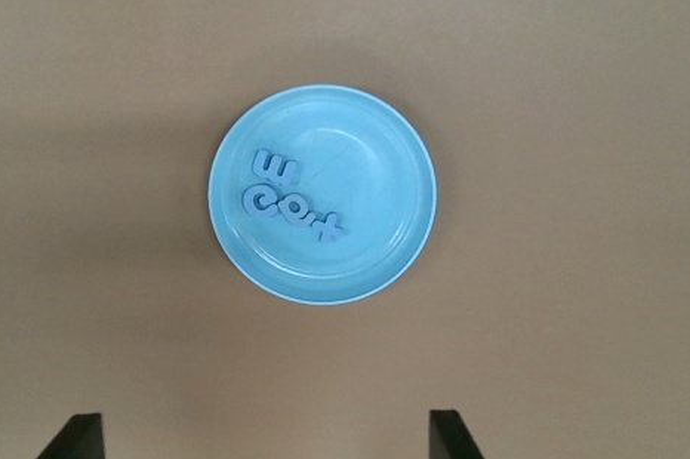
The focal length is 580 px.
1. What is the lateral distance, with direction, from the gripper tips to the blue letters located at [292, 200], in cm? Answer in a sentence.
Seen from the wrist camera, the blue letters located at [292, 200] are offset from the fingertips by 0.4 centimeters to the right.
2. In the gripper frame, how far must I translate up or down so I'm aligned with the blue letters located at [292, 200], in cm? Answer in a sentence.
In the gripper's frame, the blue letters located at [292, 200]'s up/down displacement from the approach line is 3.0 centimeters up.
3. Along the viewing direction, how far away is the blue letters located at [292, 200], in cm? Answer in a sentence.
Measured from the camera, the blue letters located at [292, 200] are 52.0 centimeters away.
